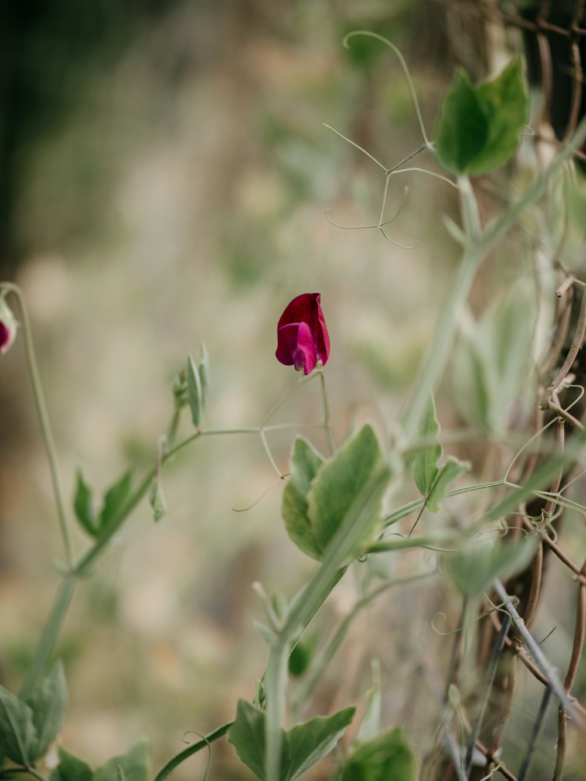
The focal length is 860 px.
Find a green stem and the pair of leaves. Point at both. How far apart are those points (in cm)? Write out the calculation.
Green stem: pixel (342, 634), depth ≈ 33.2 cm
Pair of leaves: pixel (494, 359), depth ≈ 34.3 cm
Gap across the image ≈ 12.3 cm
Depth gap = 34.3 − 33.2 = 1.1 cm
Distance = √(gap across the image² + depth gap²) = √(12.3² + 1.1²) = 12.3 cm
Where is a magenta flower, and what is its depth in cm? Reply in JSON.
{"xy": [302, 334], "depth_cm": 27.2}
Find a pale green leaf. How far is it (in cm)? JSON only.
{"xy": [344, 490], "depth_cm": 24.5}
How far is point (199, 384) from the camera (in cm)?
29.0
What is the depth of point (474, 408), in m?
0.338
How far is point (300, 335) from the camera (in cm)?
27.2
